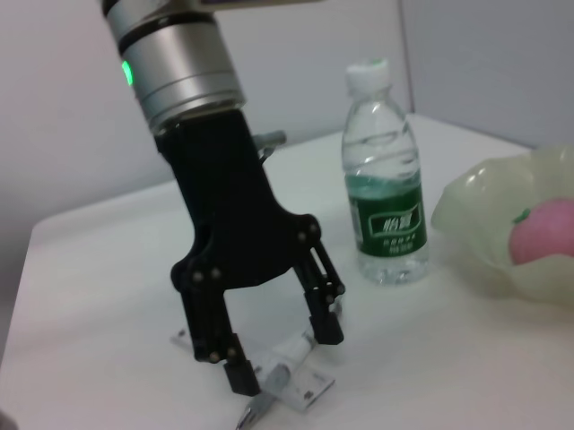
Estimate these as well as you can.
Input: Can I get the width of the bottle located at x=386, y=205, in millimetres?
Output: 58 millimetres
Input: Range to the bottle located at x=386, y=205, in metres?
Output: 0.411 metres
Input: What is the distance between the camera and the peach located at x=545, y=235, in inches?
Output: 15.1 inches
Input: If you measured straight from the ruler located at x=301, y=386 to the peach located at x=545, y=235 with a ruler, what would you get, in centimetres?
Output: 19.9 centimetres
